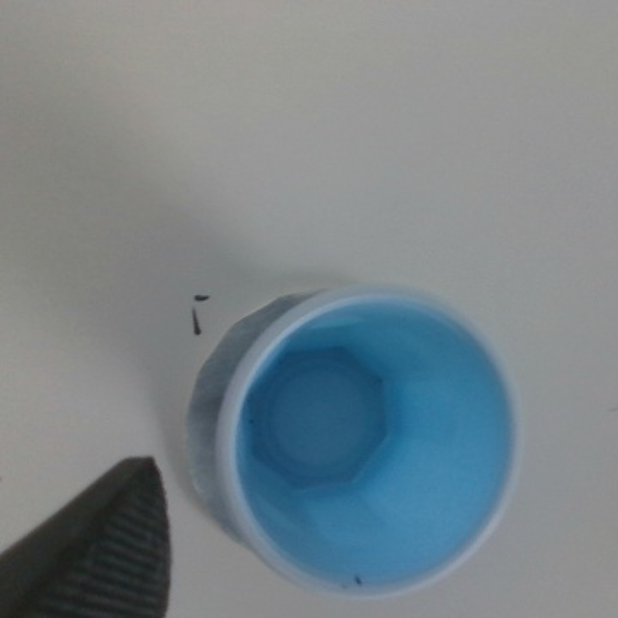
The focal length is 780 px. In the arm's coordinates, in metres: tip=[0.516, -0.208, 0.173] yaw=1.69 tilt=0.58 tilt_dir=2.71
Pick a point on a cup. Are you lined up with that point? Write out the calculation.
Cup: at (359, 436)
Spot straight below the gripper: (272, 462)
Error right in the picture ≈ 0.027 m
Error up in the picture ≈ 0.007 m
Picture right, in the arm's axes = (cos(yaw), sin(yaw)) = (cos(1.69), sin(1.69)) = (-0.119, 0.993)
Picture up, in the arm's axes = (-sin(yaw), cos(yaw)) = (-0.993, -0.119)
Move = error right × picture right + error up × picture up = 0.027 × (-0.119, 0.993) + 0.007 × (-0.993, -0.119) = (-0.010, 0.026) m
Goal = tip + move = (0.516, -0.208) + (-0.010, 0.026) = (0.506, -0.182) m
Length of the move = √((-0.010)² + 0.026²) = 0.028 m
Lined up (within 0.02 m)? 0.028 ≥ 0.02, so no
